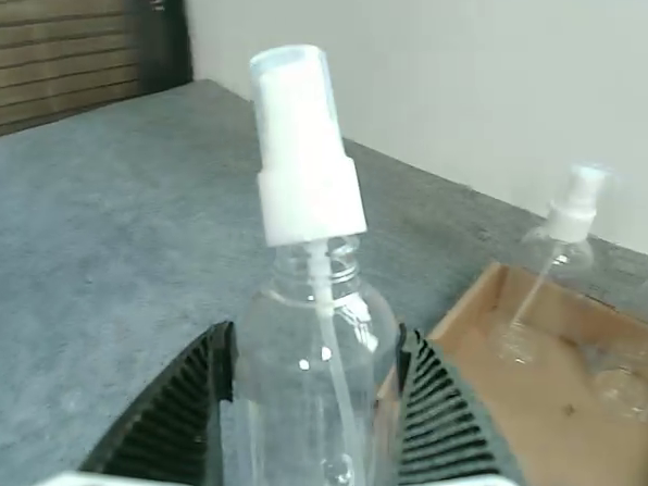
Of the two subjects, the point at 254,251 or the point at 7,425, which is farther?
the point at 254,251

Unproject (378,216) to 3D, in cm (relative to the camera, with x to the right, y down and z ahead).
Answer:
(5.1, -2.4, 45.2)

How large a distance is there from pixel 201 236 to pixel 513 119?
29.6 cm

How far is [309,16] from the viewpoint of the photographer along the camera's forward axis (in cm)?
54.7

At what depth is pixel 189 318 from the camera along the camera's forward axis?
0.352 m

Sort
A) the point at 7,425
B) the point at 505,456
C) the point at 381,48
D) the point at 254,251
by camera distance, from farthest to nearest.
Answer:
1. the point at 381,48
2. the point at 254,251
3. the point at 7,425
4. the point at 505,456

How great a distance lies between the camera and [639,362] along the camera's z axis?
0.303m

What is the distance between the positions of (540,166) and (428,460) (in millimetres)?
411

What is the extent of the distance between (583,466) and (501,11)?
347 millimetres

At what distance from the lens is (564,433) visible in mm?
281

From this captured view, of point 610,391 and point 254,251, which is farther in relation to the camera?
point 254,251

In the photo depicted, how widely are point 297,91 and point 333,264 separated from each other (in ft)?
0.136

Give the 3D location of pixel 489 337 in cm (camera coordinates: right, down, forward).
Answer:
(11.4, 6.5, 33.6)

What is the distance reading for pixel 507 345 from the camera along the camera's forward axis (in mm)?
331

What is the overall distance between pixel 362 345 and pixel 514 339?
247 millimetres

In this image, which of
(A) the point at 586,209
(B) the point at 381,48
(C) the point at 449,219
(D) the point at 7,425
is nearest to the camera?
(A) the point at 586,209

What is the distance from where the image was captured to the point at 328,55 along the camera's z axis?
0.550 meters

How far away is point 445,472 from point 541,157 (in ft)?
1.346

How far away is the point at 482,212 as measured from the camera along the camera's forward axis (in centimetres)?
45.9

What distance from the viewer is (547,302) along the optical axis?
0.312 metres

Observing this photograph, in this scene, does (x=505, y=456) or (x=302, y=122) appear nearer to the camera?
(x=505, y=456)

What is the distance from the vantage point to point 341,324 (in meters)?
0.121

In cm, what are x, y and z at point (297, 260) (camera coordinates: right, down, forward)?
(-0.6, 0.4, 11.9)
